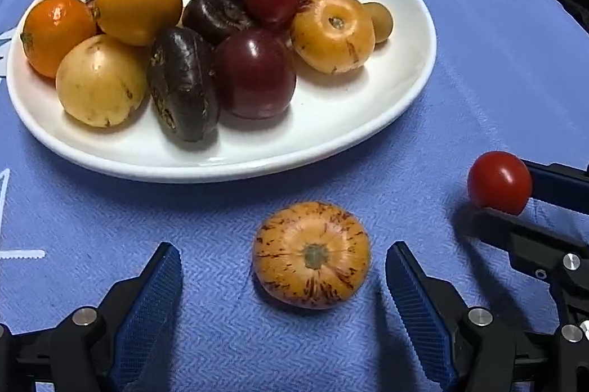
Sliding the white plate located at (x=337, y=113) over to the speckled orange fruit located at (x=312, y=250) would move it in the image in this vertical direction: down.
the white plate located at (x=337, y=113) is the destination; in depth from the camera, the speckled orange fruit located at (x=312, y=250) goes farther
